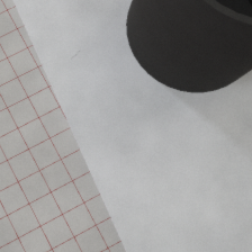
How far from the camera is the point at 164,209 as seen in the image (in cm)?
27.3

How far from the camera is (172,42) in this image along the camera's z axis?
23.3 centimetres

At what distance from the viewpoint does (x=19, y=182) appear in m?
0.264

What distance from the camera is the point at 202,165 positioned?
0.924 ft

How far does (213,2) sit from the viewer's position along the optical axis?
0.621ft

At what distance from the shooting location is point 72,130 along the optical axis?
10.72 inches

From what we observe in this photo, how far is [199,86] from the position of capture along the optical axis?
27.4cm
